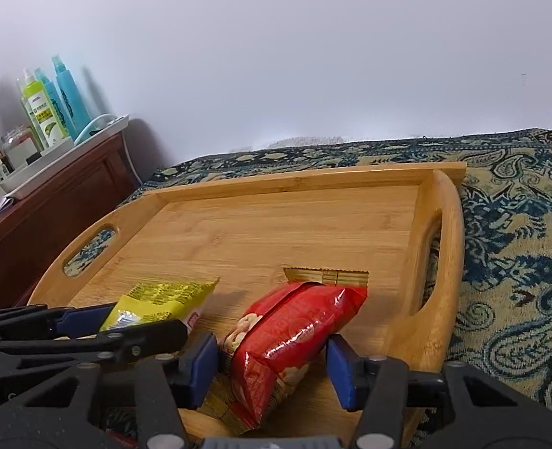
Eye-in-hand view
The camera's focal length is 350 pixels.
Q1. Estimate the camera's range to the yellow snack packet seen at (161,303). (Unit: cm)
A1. The yellow snack packet seen at (161,303) sits about 20.6 centimeters away.

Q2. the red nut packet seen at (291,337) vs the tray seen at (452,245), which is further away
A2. Probably the tray.

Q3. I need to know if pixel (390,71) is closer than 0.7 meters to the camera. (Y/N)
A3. Y.

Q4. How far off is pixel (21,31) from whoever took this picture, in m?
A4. I'd estimate 0.657 meters.

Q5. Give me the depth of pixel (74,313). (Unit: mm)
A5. Its depth is about 217 millimeters.

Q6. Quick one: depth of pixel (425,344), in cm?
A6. Its depth is about 13.3 centimeters.

